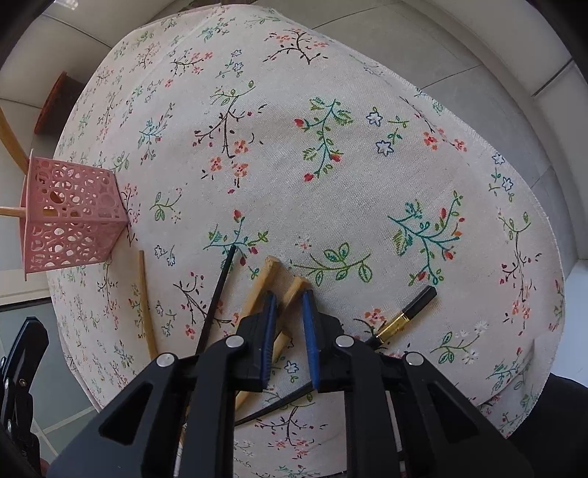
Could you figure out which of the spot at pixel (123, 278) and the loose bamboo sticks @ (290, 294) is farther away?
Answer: The spot at pixel (123, 278)
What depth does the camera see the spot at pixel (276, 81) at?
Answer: Approx. 124 millimeters
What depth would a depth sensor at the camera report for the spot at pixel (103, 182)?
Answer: Approx. 151 millimeters
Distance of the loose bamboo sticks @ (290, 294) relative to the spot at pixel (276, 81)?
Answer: Approx. 138 millimeters
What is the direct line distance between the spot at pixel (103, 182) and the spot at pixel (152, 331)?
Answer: Approx. 143 millimeters
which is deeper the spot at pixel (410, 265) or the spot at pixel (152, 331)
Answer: The spot at pixel (152, 331)
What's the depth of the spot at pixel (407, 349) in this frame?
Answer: Approx. 109 millimeters
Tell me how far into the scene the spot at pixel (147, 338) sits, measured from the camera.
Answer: Approx. 159 millimeters
